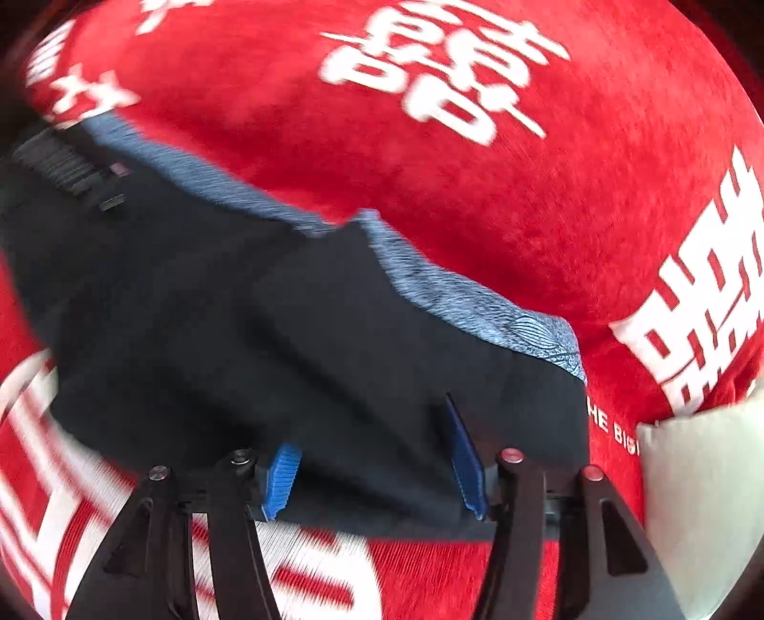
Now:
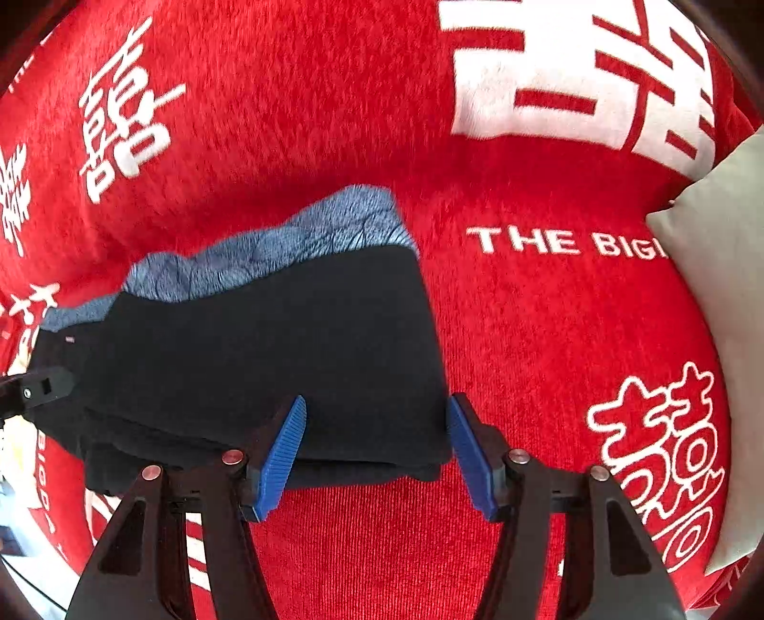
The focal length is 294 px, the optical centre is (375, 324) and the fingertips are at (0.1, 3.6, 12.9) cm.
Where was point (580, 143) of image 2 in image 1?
[645, 369]
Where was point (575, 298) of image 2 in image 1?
[602, 459]
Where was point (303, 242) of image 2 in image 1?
[555, 349]
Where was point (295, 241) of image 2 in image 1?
[550, 344]
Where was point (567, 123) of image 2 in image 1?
[650, 357]
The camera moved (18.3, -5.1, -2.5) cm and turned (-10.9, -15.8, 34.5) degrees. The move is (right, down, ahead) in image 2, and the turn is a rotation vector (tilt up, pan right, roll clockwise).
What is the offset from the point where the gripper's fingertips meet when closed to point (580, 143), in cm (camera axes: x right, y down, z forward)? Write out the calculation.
In image 1: (645, 369)
Lens distortion: too large to triangulate
Estimated depth ≈ 16.0 cm
Right of the camera ≈ 16.7 cm
Down from the camera ≈ -14.8 cm
Offset = (right, down, depth) - fingertips = (16.7, -14.8, 16.0) - (0.1, 3.6, 12.9) = (16.6, -18.4, 3.1) cm
Between the fingers? no
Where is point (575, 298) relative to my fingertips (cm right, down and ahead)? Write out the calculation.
In image 1: (602, 459)
Lens distortion: too large to triangulate
Estimated depth ≈ 17.4 cm
Right of the camera ≈ 14.3 cm
Down from the camera ≈ -1.9 cm
Offset = (right, down, depth) - fingertips = (14.3, -1.9, 17.4) - (0.1, 3.6, 12.9) = (14.2, -5.5, 4.5) cm
Between the fingers? no
